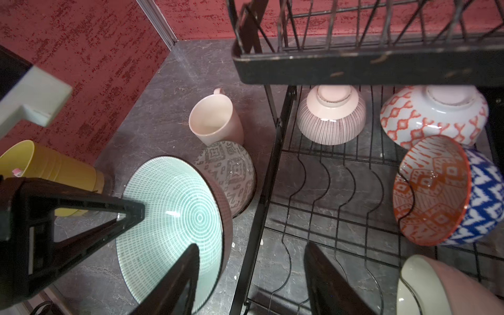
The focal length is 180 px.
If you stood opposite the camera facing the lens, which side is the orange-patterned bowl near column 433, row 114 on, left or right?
left
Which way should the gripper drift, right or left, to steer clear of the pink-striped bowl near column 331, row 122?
left
